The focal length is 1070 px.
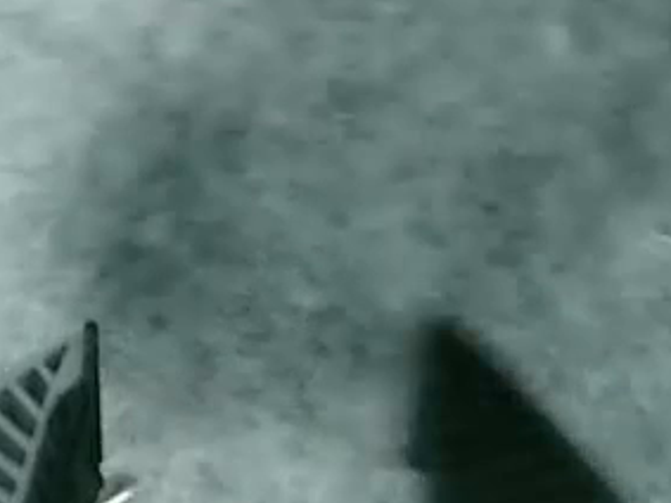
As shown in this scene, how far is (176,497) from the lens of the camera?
0.438 feet

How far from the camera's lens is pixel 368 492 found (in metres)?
0.14

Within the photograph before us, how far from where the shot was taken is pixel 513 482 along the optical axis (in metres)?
0.10

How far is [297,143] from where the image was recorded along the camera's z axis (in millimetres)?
122

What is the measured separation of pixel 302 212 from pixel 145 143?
0.78 inches

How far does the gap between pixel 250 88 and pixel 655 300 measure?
5.5cm

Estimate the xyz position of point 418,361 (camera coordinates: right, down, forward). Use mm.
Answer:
(10, 13, 132)

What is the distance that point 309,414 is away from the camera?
0.13 metres

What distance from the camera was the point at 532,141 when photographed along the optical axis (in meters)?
0.13

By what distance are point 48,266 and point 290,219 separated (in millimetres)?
29

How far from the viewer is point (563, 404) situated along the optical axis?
13.7cm

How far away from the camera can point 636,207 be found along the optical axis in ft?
0.43

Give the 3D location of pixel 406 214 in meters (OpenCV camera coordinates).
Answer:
(0.008, -0.004, 0.127)

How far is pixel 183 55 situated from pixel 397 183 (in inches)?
1.14

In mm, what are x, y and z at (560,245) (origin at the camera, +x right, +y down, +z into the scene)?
(26, -1, 131)

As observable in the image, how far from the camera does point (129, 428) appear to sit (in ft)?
0.43

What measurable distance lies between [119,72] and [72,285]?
2.6cm

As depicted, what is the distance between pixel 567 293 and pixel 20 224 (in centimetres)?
6.5
